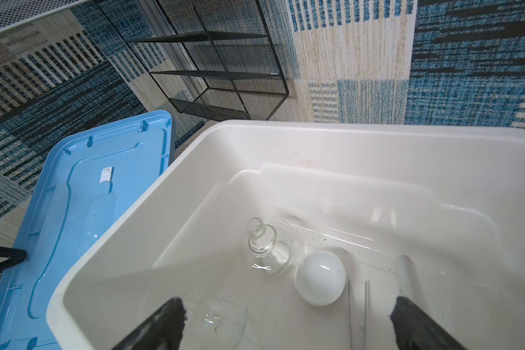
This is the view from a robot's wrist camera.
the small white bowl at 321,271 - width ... 7 cm
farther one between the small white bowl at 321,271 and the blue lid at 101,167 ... the blue lid
